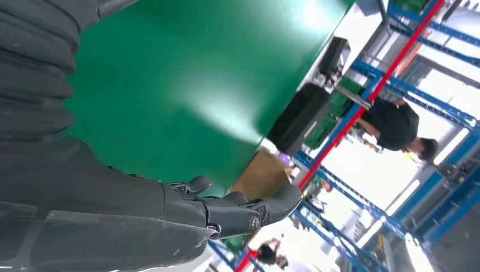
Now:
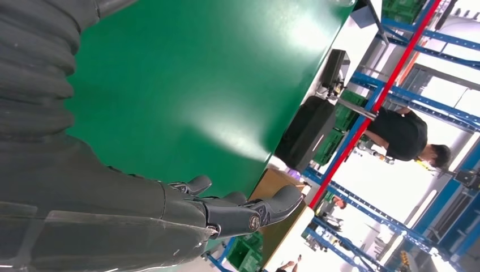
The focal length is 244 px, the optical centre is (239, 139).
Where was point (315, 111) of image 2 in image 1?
[310, 98]
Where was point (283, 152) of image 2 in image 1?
[275, 135]
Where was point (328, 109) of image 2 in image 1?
[323, 97]
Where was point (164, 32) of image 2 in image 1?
[163, 10]
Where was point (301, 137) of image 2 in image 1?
[294, 123]
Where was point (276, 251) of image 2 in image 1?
[260, 230]
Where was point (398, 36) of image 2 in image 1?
[403, 25]
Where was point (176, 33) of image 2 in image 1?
[175, 12]
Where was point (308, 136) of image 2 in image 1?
[301, 122]
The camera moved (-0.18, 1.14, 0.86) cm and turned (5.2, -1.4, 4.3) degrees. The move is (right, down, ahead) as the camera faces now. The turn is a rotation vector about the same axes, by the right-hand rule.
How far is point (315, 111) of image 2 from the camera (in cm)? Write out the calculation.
Match in image 1: (310, 98)
Lens distortion: small
With the camera's turn undone = (310, 98) rotated by (-5.2, 1.4, -4.3) degrees = (313, 115)
Disparity in y = 115 - 111 = 4 px, too small to triangulate
Depth ≈ 82.7 cm
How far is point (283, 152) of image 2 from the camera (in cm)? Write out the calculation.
Match in image 1: (275, 135)
Lens distortion: small
With the camera's turn undone = (275, 135) rotated by (-5.2, 1.4, -4.3) degrees = (282, 154)
Disparity in y = 154 - 152 = 2 px, too small to triangulate
Depth ≈ 84.7 cm
